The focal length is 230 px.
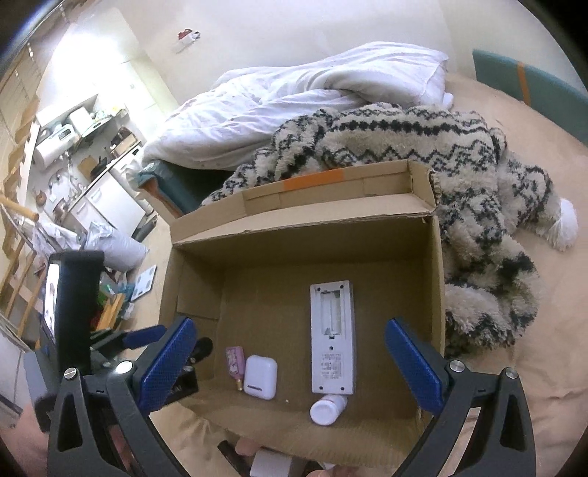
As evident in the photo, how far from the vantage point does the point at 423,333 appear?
18.9cm

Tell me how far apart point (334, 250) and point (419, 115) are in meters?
0.315

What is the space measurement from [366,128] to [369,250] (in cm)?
24.7

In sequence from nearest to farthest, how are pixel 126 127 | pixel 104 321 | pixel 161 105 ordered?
pixel 104 321 < pixel 126 127 < pixel 161 105

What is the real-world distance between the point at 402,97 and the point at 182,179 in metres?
0.632

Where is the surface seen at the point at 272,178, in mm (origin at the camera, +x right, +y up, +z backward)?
(-36, 139, -394)

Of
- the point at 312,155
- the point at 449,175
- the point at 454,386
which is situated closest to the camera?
the point at 454,386

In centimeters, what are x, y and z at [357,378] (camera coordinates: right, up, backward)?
(6.9, -13.1, -20.6)

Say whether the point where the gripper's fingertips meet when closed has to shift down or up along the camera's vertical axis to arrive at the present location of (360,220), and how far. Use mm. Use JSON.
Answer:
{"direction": "up", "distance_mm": 61}

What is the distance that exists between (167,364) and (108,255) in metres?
1.966

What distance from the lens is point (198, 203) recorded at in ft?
1.966

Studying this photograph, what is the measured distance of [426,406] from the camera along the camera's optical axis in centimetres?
5.7

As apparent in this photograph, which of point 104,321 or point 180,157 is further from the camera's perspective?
point 104,321

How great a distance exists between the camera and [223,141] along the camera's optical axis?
1.468 ft

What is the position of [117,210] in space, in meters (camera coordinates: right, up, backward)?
(-1.997, 0.512, -1.977)

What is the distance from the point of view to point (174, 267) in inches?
10.00

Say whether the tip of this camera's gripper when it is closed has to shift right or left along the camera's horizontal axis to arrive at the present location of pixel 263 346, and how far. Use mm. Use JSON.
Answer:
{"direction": "left", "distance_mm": 38}

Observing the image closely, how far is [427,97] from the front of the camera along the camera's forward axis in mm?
436

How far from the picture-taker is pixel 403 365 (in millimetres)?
81

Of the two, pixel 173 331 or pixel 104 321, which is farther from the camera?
pixel 104 321

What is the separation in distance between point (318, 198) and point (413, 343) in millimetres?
294

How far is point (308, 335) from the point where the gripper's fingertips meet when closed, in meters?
0.133

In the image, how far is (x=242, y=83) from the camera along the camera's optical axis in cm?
87.9

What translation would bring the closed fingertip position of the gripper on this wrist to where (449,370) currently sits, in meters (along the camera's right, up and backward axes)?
(0.055, -0.005, 0.071)

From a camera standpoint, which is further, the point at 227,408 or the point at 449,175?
the point at 449,175

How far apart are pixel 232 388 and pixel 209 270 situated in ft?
0.558
